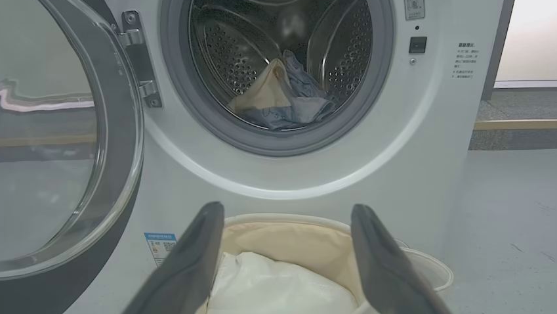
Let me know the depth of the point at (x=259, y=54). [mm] Roughly 798 millimeters from the viewpoint.
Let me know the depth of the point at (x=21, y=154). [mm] Roughly 333 millimeters from the viewpoint.
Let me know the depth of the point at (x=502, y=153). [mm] Roughly 1124 millimeters from the viewpoint.
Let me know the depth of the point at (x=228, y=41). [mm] Roughly 797 millimeters from the viewpoint.
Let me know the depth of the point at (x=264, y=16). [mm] Roughly 762 millimeters from the viewpoint.
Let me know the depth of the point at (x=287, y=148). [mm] Roughly 543 millimeters from the viewpoint.
